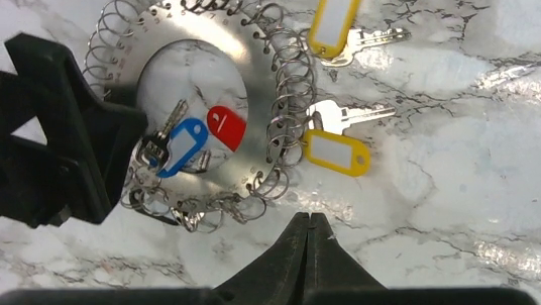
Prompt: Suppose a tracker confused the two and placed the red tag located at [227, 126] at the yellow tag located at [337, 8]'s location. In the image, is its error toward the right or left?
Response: right

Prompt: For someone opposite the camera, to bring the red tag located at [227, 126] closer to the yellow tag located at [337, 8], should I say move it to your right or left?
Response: left

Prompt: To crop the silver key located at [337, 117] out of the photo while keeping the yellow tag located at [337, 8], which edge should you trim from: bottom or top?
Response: bottom

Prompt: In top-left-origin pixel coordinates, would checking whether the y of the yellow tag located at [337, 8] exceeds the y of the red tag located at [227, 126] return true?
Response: no

